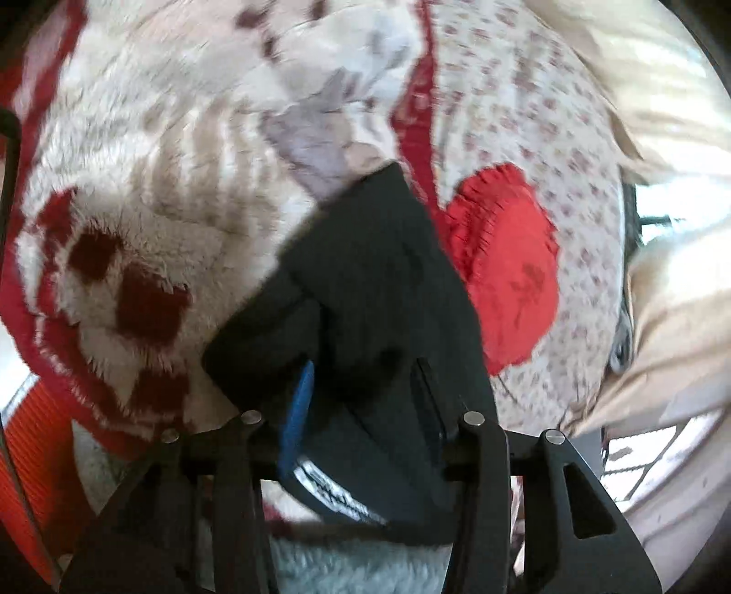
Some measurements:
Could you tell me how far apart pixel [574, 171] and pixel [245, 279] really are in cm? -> 71.5 cm.
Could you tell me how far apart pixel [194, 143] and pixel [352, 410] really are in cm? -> 14.9 cm.
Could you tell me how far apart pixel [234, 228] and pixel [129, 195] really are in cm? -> 4.8 cm.
